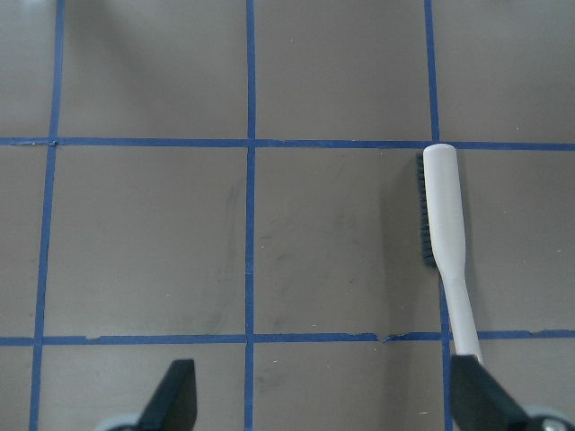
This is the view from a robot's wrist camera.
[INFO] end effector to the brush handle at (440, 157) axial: 32.9 centimeters
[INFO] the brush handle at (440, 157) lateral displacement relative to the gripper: right by 16.1 centimeters
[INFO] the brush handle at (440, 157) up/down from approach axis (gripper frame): up by 9.5 centimeters
